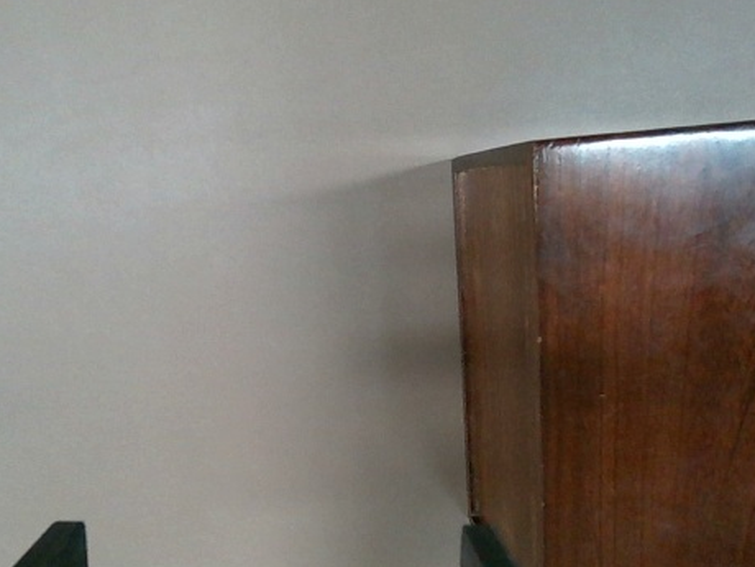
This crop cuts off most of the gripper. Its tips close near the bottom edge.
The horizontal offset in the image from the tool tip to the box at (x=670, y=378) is 0.224 metres to the right.
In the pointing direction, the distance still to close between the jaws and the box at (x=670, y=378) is 0.217 metres.
